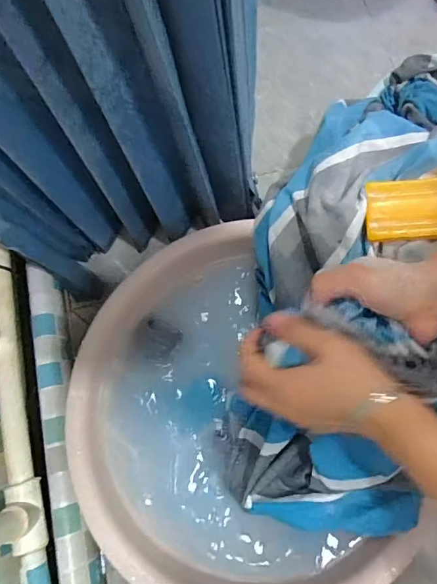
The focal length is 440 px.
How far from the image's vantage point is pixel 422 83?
503 millimetres

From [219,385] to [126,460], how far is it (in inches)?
4.67

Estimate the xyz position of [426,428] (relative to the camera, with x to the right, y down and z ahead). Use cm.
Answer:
(13.8, 8.9, 28.1)

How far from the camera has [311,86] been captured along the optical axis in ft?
2.34

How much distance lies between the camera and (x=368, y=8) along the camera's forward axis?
0.75m

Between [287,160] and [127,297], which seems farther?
[287,160]

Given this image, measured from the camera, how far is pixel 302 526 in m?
0.44

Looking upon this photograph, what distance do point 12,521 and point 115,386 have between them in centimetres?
14.0

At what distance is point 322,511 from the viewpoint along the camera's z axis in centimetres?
43.4

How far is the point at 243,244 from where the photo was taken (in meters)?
0.52

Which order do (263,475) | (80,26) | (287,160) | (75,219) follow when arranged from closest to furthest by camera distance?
(80,26), (263,475), (75,219), (287,160)

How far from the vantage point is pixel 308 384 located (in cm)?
31.9

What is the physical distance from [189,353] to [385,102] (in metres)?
0.41

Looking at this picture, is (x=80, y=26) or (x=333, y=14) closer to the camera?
(x=80, y=26)

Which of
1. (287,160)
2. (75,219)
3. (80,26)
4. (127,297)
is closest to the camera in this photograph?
(80,26)

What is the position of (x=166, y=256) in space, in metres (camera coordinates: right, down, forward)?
(-0.057, -0.043, 0.518)

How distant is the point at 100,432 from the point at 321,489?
0.23 metres

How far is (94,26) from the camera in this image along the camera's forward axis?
314 mm

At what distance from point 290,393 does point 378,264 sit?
0.12 m

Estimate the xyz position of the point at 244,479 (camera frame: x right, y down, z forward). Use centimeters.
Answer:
(3.1, 19.2, 47.0)

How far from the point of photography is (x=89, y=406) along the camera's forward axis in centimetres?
48.5

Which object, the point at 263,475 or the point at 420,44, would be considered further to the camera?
the point at 420,44

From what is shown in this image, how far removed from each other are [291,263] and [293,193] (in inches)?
3.07
